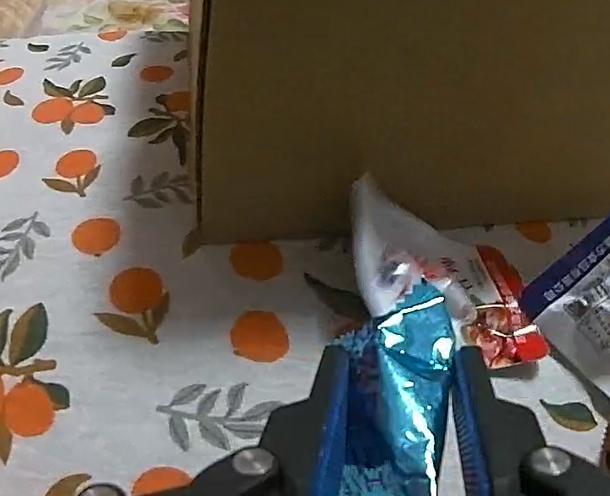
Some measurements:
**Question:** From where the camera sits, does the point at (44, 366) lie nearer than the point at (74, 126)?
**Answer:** yes

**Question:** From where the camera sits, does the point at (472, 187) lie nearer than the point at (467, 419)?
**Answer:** no

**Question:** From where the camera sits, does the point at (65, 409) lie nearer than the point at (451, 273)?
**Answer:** yes

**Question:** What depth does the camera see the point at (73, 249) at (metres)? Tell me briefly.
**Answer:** 0.192 m, roughly.

